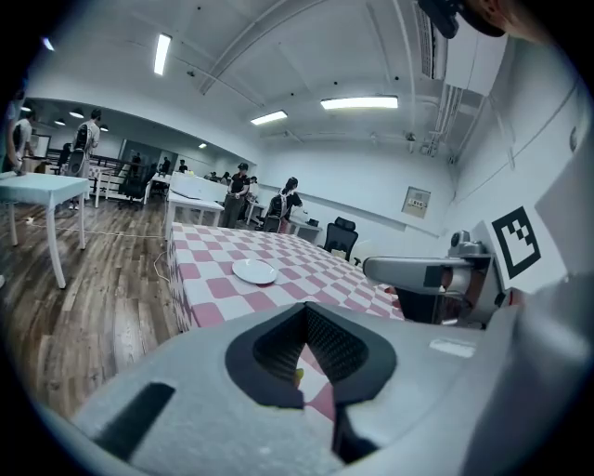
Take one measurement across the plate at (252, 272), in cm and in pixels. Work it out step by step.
Actual size: about 15.2 cm
Opposite edges: (232, 266), (276, 277)
Size in pixels = sqrt((276 - 232)^2 + (277 - 266)^2) = 45 px
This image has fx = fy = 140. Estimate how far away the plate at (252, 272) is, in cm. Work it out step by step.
Depth = focal length * actual size / size in pixels = 140 * 15.2 / 45 = 47.3 cm
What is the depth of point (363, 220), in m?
2.882
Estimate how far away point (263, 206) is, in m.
4.301
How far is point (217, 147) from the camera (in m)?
3.571
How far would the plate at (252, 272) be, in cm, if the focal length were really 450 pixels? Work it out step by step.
Depth = focal length * actual size / size in pixels = 450 * 15.2 / 45 = 152.0 cm
